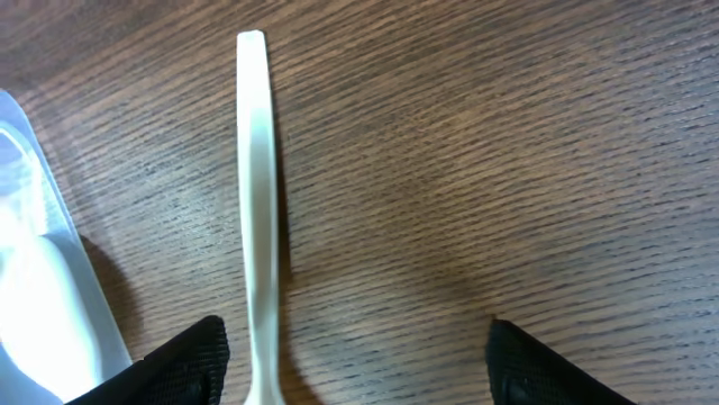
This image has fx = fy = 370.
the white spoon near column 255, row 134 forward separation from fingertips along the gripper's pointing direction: 1.1 inches.
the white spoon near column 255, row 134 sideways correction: 1.1 inches to the left.
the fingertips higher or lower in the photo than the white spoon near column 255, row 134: Lower.
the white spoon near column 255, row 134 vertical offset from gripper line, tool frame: 1.8 inches up.
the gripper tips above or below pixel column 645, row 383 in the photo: Above.
